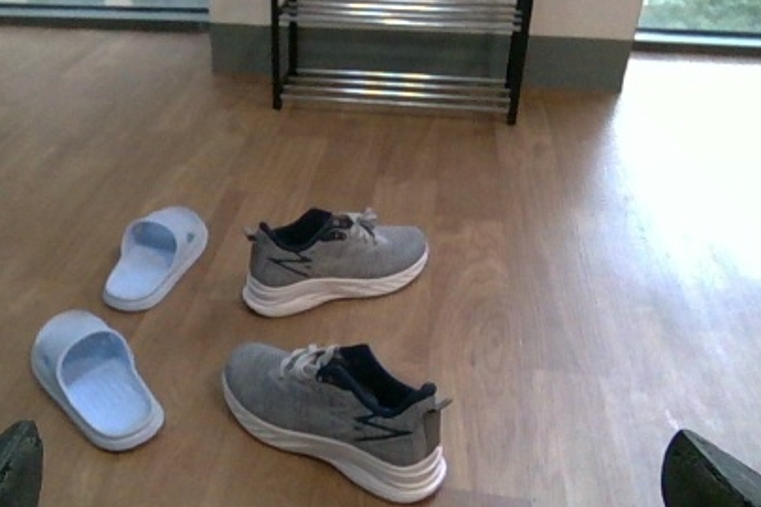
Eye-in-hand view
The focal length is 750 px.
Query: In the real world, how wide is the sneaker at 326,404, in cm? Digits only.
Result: 12.1
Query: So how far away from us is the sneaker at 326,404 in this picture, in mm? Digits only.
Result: 758
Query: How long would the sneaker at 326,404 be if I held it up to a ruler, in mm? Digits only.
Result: 254
